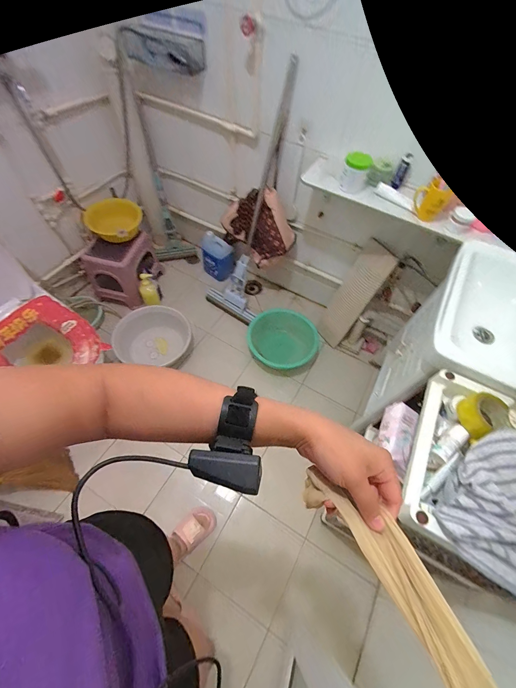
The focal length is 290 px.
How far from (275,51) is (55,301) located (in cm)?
102.1

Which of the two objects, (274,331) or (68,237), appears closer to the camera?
(68,237)

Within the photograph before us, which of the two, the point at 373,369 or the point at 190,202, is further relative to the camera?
the point at 373,369

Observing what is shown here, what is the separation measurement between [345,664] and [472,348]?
1.060 m

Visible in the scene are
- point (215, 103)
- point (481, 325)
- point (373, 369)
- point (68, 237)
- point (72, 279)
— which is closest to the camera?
point (481, 325)

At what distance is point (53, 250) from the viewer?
3.718 ft

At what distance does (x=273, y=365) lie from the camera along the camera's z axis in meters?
1.435

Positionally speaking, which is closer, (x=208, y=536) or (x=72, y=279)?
(x=208, y=536)

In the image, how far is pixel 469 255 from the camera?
2.568 ft

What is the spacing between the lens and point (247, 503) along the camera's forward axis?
116.8 centimetres

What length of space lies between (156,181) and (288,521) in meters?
1.510

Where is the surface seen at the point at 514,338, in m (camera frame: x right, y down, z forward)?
(0.668, -0.013, 0.743)

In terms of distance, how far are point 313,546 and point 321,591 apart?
0.432ft

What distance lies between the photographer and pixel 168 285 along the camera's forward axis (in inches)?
61.88

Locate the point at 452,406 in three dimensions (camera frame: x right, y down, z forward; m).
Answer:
(0.452, 0.145, 0.663)

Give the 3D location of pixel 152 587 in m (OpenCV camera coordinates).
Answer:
(-0.181, 0.419, 0.491)

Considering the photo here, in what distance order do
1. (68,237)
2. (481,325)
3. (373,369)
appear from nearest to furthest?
(481,325), (68,237), (373,369)

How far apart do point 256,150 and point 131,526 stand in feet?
3.774

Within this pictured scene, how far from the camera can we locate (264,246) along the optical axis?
125.9cm

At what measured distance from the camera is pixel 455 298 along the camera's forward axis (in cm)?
72.6

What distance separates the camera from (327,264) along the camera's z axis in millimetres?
1349

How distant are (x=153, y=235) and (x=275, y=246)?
2.118 ft

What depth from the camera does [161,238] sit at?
1.453 metres
